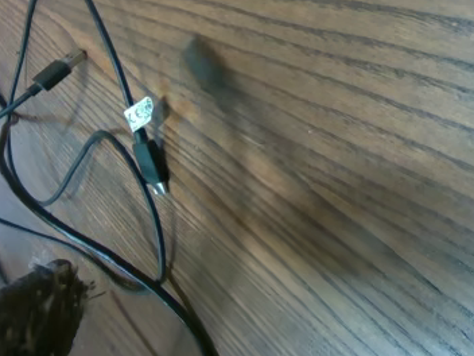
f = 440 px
To be level with the small pale tag at 139,113, the gripper must still advance 4.5 inches.
Aligning the TCP with the small pale tag at 139,113 requires a shift to the left.
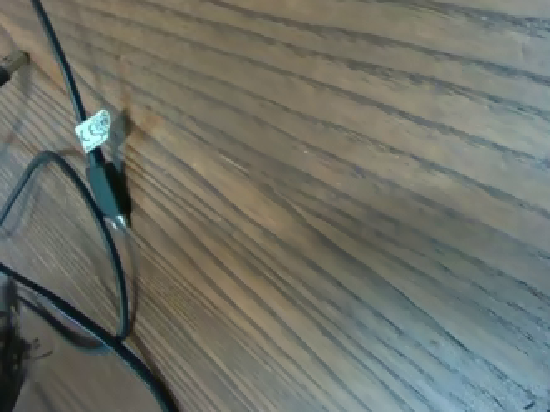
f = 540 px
To be level with the small pale tag at 93,130, the gripper must still advance 4.6 inches.
Aligning the TCP with the small pale tag at 93,130 requires a shift to the left.
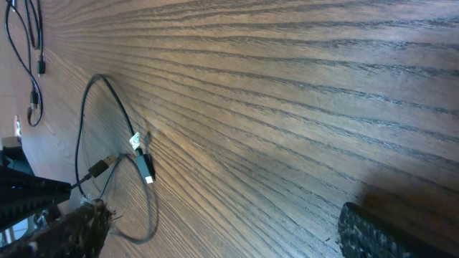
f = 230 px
To be level with the black plug at 144,160, the gripper must still advance 4.3 inches.
Aligning the TCP with the black plug at 144,160 requires a shift to the left.
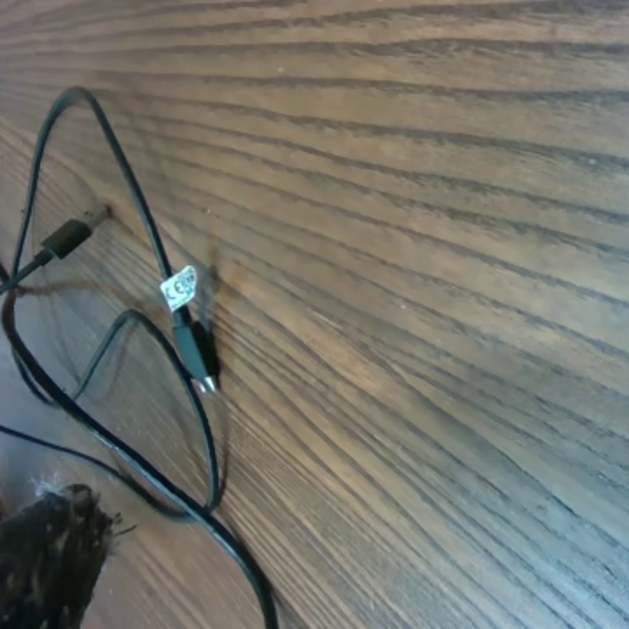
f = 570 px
To be level with the small pale tag at 179,287, the gripper must still advance 4.7 inches.
Aligning the TCP with the small pale tag at 179,287 requires a shift to the left.
